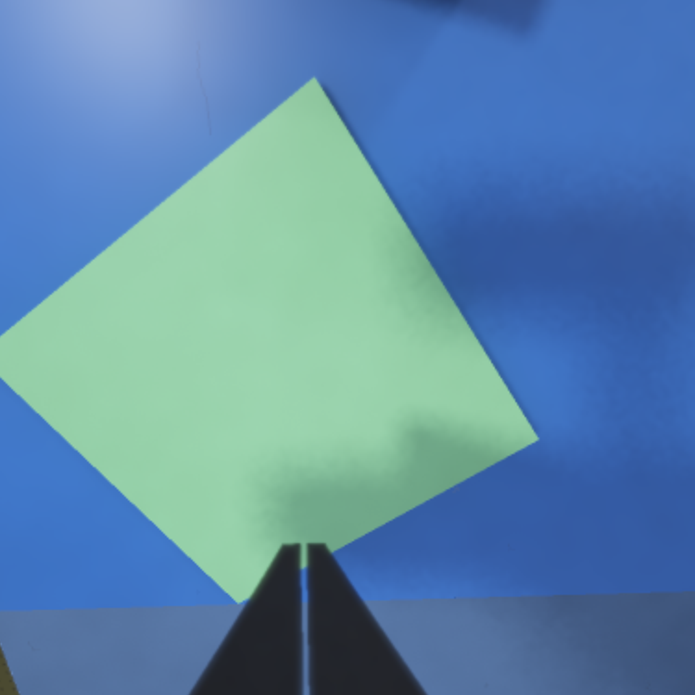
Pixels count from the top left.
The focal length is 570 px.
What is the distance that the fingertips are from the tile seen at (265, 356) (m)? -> 0.079 m.
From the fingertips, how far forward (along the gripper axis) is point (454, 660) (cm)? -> 8.5 cm.
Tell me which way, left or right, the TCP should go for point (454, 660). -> Right.
